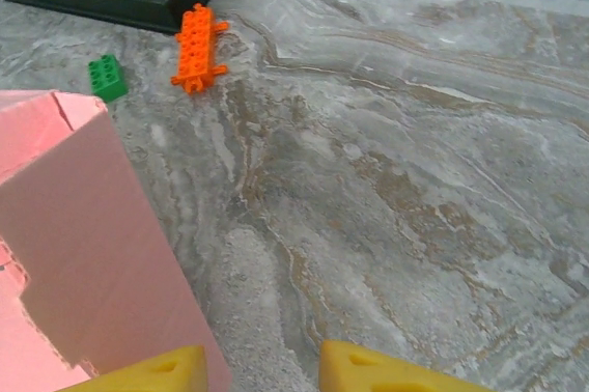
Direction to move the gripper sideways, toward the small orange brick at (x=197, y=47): left.
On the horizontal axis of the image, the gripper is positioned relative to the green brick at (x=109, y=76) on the right.
